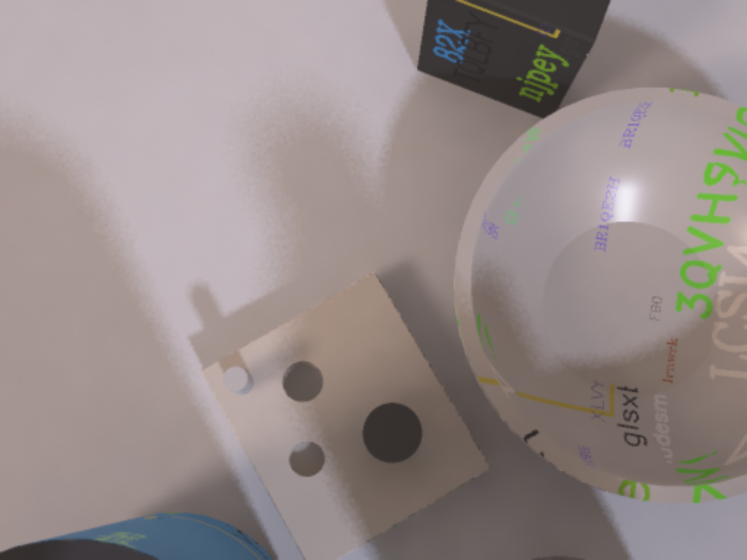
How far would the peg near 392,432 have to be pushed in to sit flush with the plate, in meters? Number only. 0.01
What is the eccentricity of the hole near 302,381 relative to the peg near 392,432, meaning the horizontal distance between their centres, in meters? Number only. 0.03
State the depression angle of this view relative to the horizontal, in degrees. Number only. 79
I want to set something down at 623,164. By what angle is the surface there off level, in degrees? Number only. 42
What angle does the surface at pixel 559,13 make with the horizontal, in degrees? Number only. 0
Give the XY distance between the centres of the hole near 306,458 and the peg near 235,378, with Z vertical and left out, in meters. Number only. 0.03
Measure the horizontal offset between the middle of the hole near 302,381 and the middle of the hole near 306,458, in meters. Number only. 0.02
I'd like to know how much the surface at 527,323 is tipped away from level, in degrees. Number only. 30
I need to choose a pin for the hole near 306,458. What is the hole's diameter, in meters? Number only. 0.01
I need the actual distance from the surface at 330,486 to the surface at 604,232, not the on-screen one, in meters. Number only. 0.11
